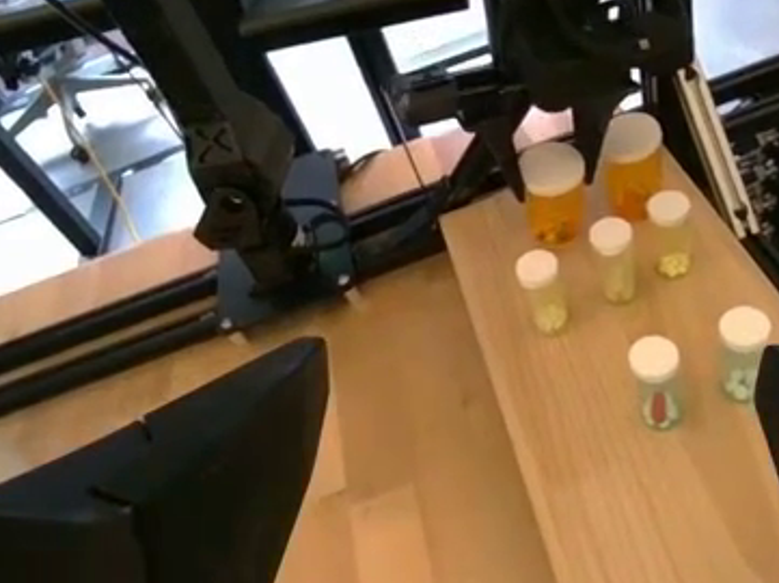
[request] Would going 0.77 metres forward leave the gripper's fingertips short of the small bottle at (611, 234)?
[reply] nope
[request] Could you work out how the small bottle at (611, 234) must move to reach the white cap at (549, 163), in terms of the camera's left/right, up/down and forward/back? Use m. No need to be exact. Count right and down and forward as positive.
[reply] (-0.04, -0.05, 0.03)
